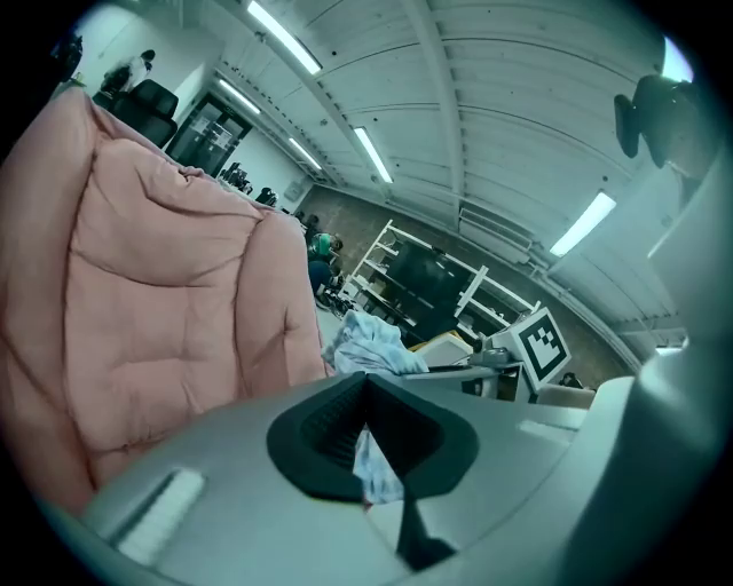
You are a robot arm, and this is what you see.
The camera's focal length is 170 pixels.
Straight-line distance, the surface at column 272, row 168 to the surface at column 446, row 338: 5.88 metres.
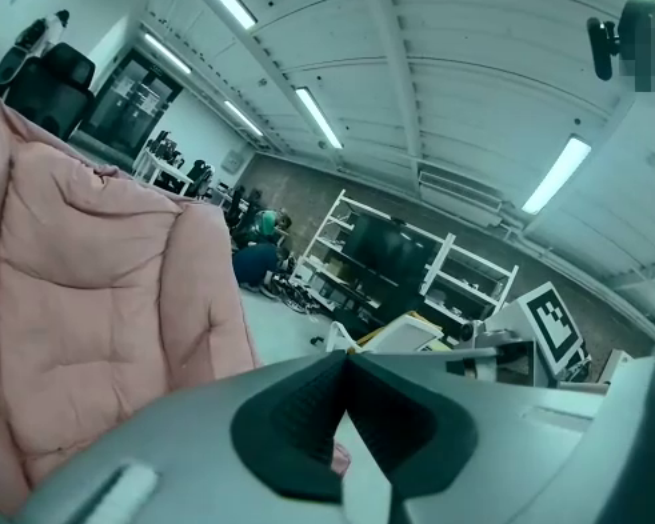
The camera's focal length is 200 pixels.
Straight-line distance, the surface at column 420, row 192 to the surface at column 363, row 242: 1.41 metres.
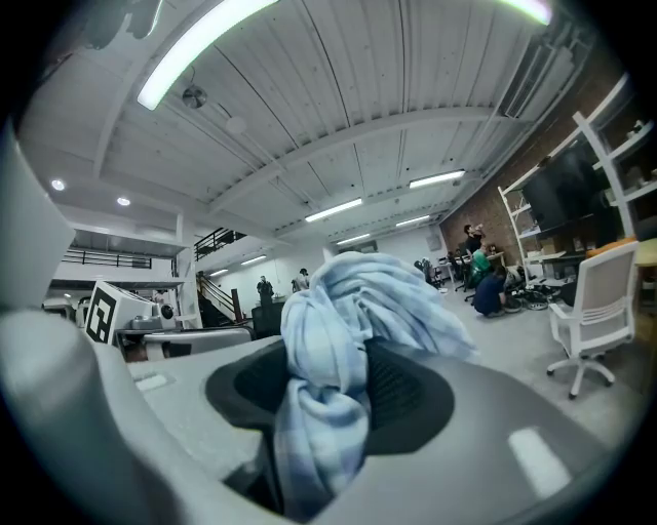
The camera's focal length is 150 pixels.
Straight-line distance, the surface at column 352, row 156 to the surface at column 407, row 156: 1.07 metres.
